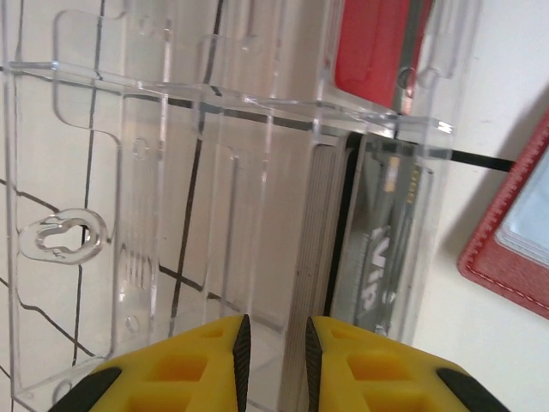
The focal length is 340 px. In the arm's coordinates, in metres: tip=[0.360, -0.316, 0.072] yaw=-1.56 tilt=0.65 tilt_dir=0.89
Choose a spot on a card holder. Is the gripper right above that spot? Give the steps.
Card holder: pixel (508, 257)
Where the gripper would land: (290, 322)
Error right in the image ≈ 0.056 m
Error up in the image ≈ 0.016 m
Image right, in the arm's axes = (cos(yaw), sin(yaw)) = (cos(-1.56), sin(-1.56)) = (0.011, -1.000)
Image up, in the arm's axes = (-sin(yaw), cos(yaw)) = (1.000, 0.011)
Move = error right * image right + error up * image up = 0.056 * (0.011, -1.000) + 0.016 * (1.000, 0.011) = (0.017, -0.056) m
Target = tip + move = (0.360, -0.316) + (0.017, -0.056) = (0.377, -0.372) m
Length of the move = sqrt(0.017^2 + (-0.056)^2) = 0.059 m
Lined up (within 0.02 m)? 0.059 >= 0.02, so no
